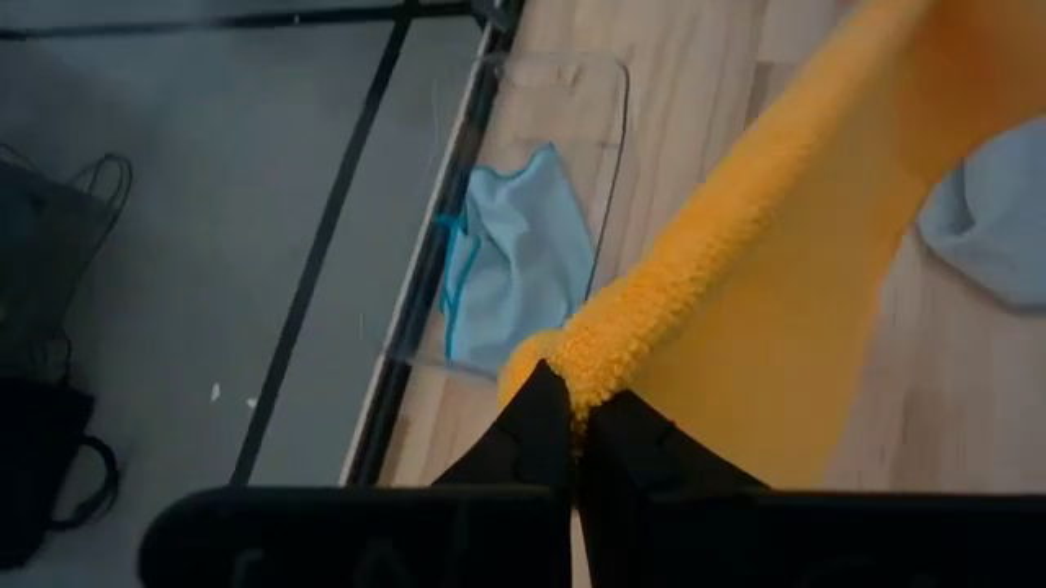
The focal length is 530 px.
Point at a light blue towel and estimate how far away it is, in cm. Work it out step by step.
Location: (520, 253)
Endpoints: (443, 283), (589, 236)
Span in pixels = √((589 − 443)² + (283 − 236)²) = 153 px
True span ≈ 13.4 cm
Distance from the camera = focal length × true span / span in pixels = 530 × 13.4 / 153 = 46.4 cm
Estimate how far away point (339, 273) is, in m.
1.73
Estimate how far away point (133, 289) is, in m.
2.10
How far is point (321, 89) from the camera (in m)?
2.04
